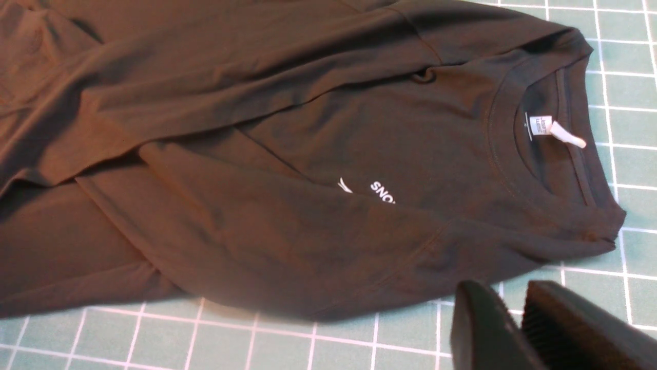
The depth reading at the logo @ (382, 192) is forty-two centimetres.
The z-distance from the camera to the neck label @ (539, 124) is forty-three centimetres.
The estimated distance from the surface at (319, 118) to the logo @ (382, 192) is ten centimetres.
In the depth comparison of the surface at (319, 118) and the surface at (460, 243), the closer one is the surface at (460, 243).
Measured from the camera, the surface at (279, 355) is thirty-seven centimetres away.
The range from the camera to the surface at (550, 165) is forty-one centimetres.
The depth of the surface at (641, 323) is thirty-six centimetres.
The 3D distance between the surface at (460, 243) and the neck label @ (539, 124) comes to fourteen centimetres.
